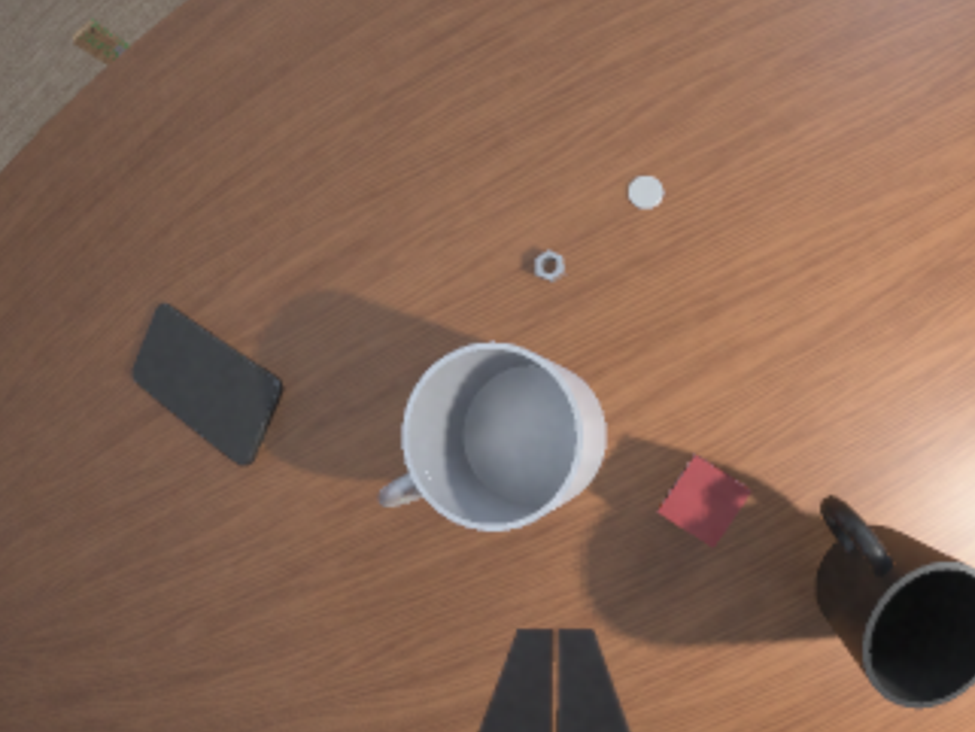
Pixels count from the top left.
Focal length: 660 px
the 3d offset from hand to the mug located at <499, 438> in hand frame Left 3.3cm, up 0.3cm, forward 27.1cm
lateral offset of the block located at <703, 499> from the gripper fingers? Right 7.5cm
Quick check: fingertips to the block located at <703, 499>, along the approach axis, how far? 21.5cm
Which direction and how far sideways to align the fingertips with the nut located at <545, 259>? Left 0.7cm
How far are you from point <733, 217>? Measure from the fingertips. 31.4cm
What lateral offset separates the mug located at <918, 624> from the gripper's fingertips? Right 19.6cm
